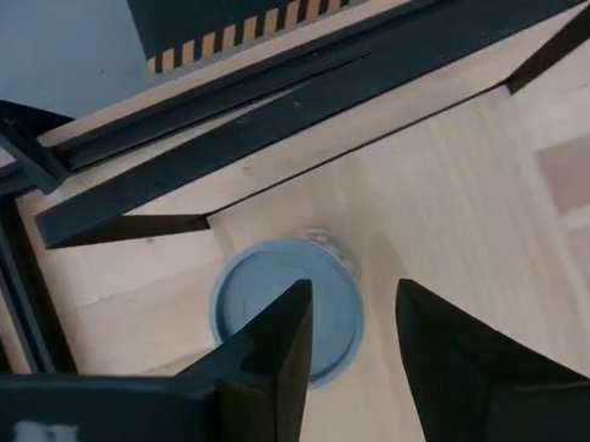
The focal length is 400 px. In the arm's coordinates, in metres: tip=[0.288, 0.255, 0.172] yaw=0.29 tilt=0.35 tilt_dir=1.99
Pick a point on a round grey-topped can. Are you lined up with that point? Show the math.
Round grey-topped can: pixel (283, 262)
Going straight down, the gripper lands at: (347, 270)
Error right in the picture ≈ -0.027 m
Error up in the picture ≈ 0.003 m
Picture right, in the arm's axes = (cos(yaw), sin(yaw)) = (cos(0.29), sin(0.29)) = (0.958, 0.286)
Picture up, in the arm's axes = (-sin(yaw), cos(yaw)) = (-0.286, 0.958)
Move = error right × picture right + error up × picture up = -0.027 × (0.958, 0.286) + 0.003 × (-0.286, 0.958) = (-0.027, -0.005) m
Target = tip + move = (0.288, 0.255) + (-0.027, -0.005) = (0.261, 0.250) m
Length of the move = √((-0.027)² + (-0.005)²) = 0.027 m
Lined up (within 0.02 m)? 0.027 ≥ 0.02, so no
